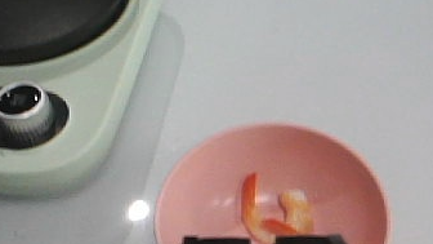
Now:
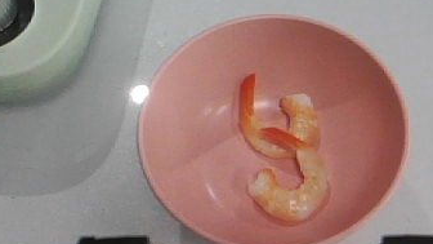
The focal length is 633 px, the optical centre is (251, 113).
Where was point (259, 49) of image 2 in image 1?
[259, 151]
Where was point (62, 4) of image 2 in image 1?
[92, 111]
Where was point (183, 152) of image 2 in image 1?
hidden
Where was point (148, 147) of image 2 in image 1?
[162, 232]
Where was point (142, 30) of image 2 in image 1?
[157, 137]
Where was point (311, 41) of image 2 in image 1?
[304, 145]
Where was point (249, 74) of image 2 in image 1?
[251, 173]
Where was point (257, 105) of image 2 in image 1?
[257, 199]
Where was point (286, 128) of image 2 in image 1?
[284, 220]
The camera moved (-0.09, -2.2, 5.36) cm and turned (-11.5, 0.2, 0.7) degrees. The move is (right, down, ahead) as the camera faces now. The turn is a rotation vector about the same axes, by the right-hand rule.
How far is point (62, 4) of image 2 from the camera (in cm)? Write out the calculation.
Match in image 1: (92, 111)
Lens distortion: small
With the camera's turn undone = (92, 111) rotated by (11.5, -0.2, -0.7) degrees = (85, -16)
Disparity in x = 85 - 62 = 23 px
Pixels from centre = 85 - 251 = -166 px
Depth = (focal length * move right - pixels from centre * move ahead) / disparity = (633 * (-0.09) - (-166) * 5.36) / 23 = (-56.97 - (-889.76)) / 23 = 832.79 / 23 = 36.2 cm
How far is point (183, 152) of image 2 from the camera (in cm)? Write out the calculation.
Match in image 1: hidden, so can't triangulate
Depth ~ 34.6 cm
